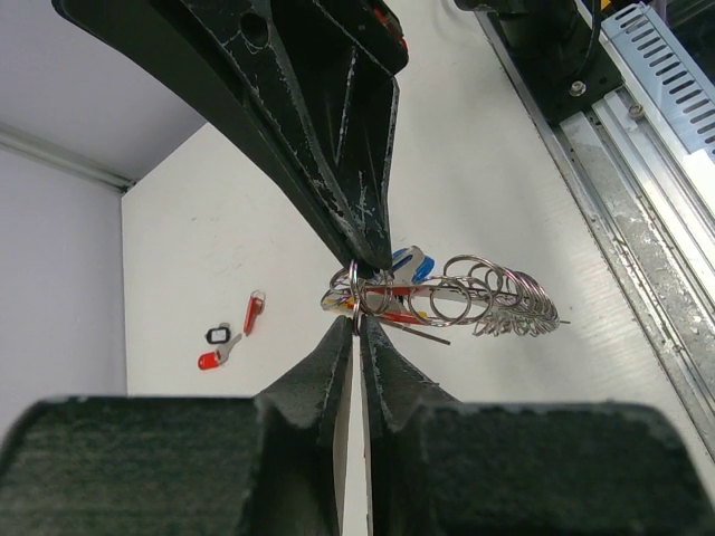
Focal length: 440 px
Q1. The red tag seen at x=391, y=305 - right of the hand or not?
A1. Yes

Q2. What's the forward offset of the red tag seen at x=391, y=305 from the fingertips along the tool axis?
A2. 1.4 centimeters

